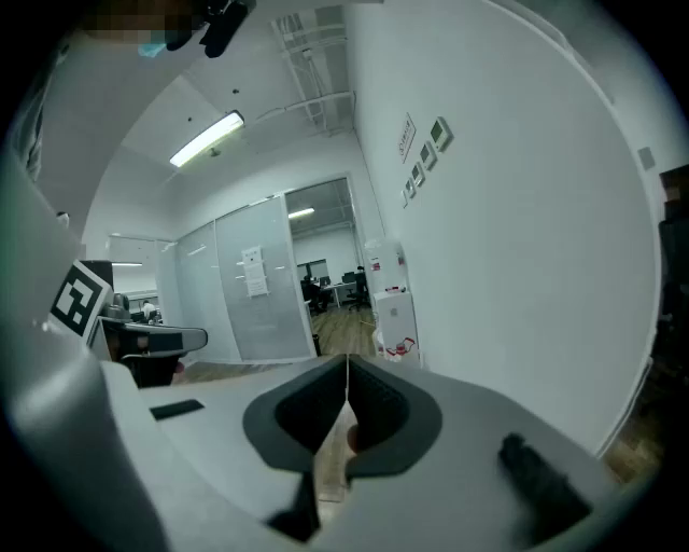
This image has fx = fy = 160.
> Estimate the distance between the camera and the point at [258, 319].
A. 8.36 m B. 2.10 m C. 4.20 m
B
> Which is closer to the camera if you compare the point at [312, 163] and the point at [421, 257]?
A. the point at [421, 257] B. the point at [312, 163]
A
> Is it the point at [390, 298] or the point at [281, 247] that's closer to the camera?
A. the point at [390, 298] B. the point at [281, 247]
A
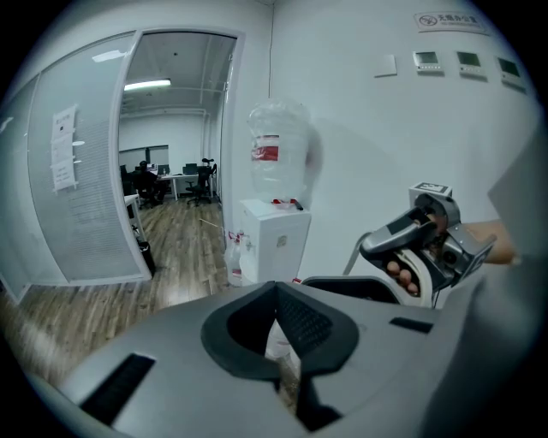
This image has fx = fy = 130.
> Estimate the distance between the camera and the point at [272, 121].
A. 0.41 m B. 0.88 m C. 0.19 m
A
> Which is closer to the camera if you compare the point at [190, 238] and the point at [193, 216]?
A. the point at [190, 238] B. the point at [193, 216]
A
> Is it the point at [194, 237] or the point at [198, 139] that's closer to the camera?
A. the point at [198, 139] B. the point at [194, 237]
B
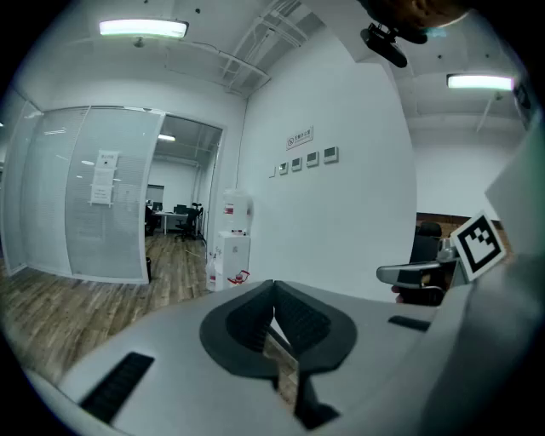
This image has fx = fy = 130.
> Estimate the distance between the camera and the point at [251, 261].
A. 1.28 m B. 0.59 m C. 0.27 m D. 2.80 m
A
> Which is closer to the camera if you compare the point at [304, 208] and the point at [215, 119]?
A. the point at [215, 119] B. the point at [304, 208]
B
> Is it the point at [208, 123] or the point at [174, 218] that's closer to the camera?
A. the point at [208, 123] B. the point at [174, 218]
A
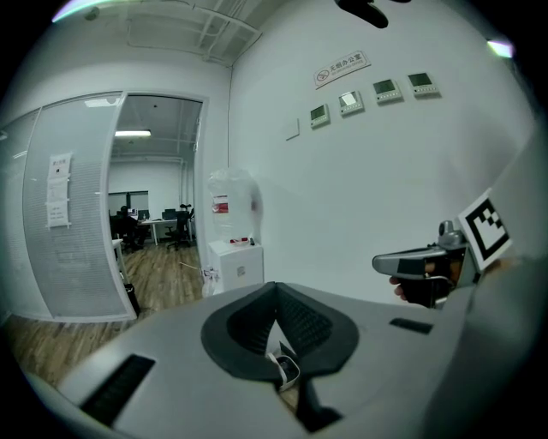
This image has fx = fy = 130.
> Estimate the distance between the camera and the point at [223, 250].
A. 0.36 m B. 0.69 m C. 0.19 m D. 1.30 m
B
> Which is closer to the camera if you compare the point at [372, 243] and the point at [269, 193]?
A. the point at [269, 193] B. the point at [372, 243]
B
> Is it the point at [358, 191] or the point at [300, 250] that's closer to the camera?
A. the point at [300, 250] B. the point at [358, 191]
B
